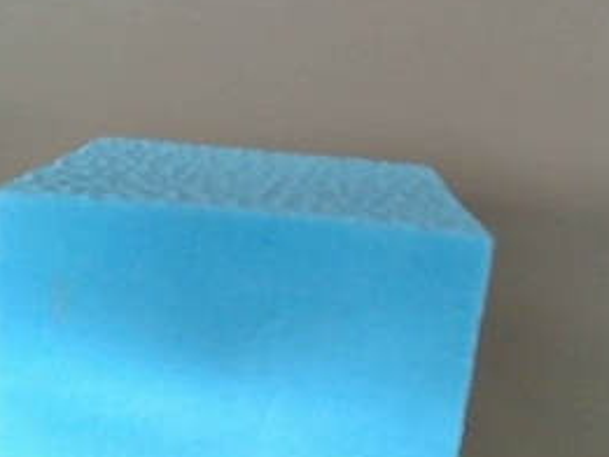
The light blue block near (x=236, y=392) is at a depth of 11.1 cm.
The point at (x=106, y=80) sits 30.0 cm from the camera.
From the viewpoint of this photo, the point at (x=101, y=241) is 10.5 cm away.
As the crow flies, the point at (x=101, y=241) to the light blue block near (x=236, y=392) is 2.4 cm.
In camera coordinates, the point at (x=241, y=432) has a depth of 11.2 cm.
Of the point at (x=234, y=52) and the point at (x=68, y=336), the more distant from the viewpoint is the point at (x=234, y=52).
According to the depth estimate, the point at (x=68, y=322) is 10.7 cm from the camera.
